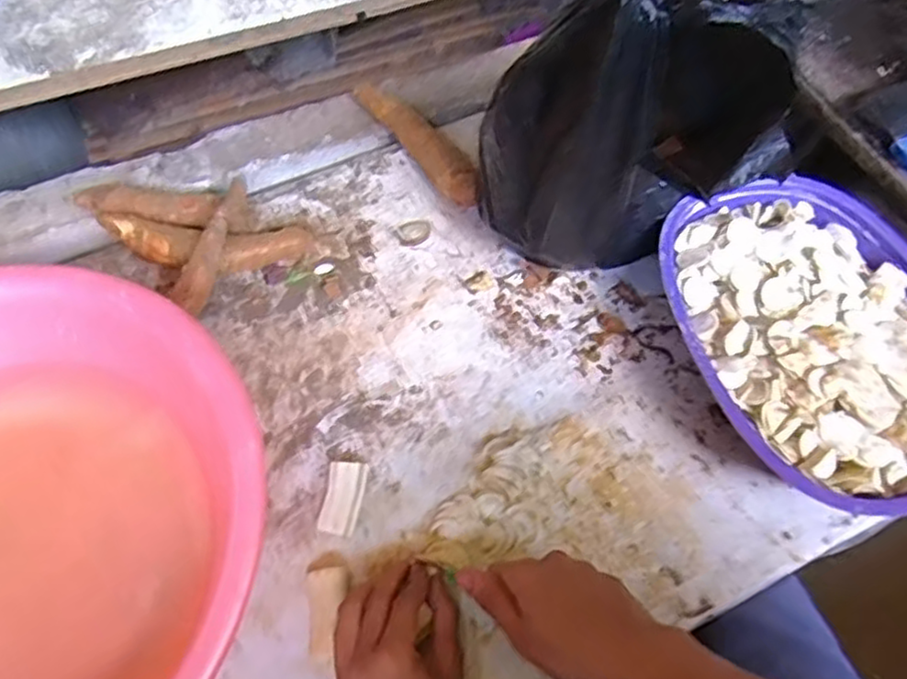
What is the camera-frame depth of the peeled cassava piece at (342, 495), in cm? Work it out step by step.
Edge pixels: (351, 461), (334, 535)
Real span across the line of sight ≈ 6.0 cm
Span in the image = √((351 − 334)² + (535 − 461)²) = 76 px
Focal length ≈ 700 px
Depth = focal length × real span ÷ span in the image = 700 × 6.0 ÷ 76 = 55.3 cm
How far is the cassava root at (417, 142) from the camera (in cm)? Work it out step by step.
Edge pixels: (359, 85), (476, 202)
Real span across the line of sight ≈ 17.3 cm
Span in the image = √((476 − 359)² + (202 − 85)²) = 165 px
Depth = focal length × real span ÷ span in the image = 700 × 17.3 ÷ 165 = 73.4 cm
